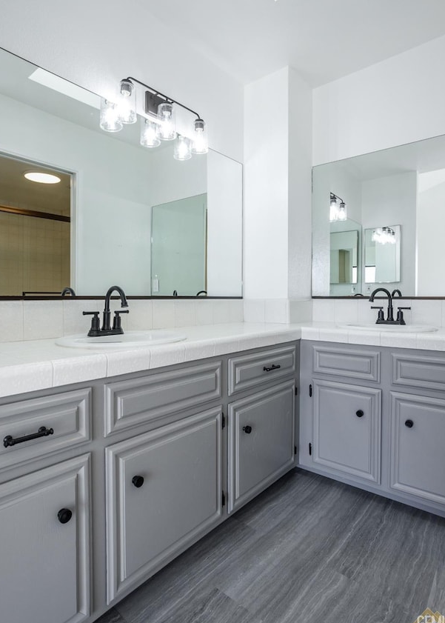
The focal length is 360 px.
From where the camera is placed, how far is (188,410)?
4.46 ft

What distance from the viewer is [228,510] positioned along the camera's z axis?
157cm

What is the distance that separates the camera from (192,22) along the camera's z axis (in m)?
1.96

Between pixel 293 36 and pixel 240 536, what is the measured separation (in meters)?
2.60

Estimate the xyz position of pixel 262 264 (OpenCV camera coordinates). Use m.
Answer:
(0.27, -0.31, 2.45)

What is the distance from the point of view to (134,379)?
116 centimetres

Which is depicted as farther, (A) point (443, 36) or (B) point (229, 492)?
(A) point (443, 36)

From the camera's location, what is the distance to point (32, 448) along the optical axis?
0.92 meters

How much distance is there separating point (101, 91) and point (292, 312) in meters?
1.59

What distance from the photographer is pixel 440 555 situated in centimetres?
146

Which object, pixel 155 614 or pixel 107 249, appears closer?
pixel 155 614

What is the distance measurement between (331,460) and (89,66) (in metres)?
2.26

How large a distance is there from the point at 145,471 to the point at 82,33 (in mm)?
1834

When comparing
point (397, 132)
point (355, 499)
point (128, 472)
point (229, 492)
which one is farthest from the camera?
point (397, 132)

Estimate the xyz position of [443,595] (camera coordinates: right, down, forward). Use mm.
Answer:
(770, 992, 1262)

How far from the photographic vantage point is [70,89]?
1.57 m

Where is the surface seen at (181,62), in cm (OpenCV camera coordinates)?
(-24, -141, 207)

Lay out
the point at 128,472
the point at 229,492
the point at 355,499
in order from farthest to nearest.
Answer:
the point at 355,499
the point at 229,492
the point at 128,472

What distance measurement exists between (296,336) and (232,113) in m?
1.57

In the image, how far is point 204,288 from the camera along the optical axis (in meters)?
2.27

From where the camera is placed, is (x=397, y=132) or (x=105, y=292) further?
(x=397, y=132)

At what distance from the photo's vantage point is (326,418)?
6.48 ft

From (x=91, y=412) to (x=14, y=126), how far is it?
115 centimetres
